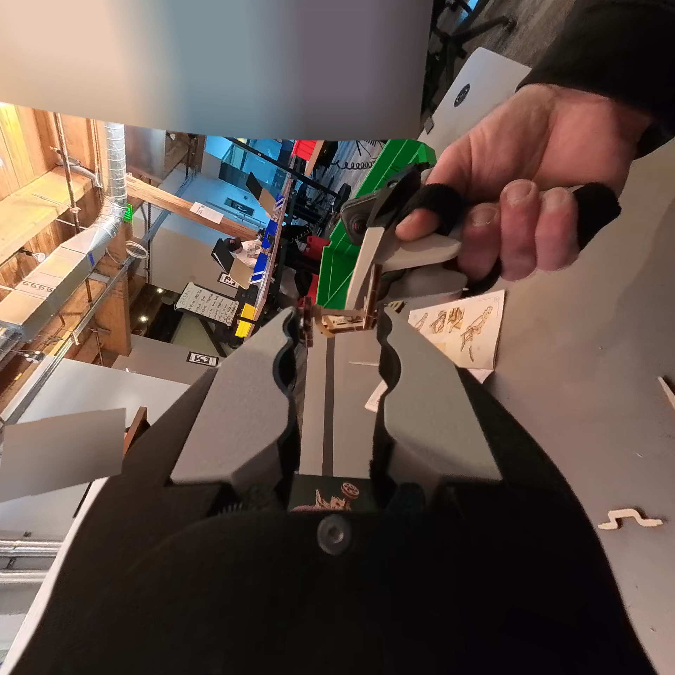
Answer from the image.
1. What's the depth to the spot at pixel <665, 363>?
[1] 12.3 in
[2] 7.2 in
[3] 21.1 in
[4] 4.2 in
[2] 7.2 in
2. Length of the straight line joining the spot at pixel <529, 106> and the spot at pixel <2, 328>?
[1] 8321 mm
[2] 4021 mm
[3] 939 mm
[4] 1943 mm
[2] 4021 mm
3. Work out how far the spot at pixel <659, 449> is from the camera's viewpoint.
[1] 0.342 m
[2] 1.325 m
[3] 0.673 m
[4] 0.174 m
[4] 0.174 m
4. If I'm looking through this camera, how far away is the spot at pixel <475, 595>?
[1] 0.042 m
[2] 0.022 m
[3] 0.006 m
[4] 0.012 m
[1] 0.042 m
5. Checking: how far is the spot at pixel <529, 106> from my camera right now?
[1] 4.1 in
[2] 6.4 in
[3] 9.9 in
[2] 6.4 in
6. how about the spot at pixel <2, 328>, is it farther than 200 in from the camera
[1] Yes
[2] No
[2] No
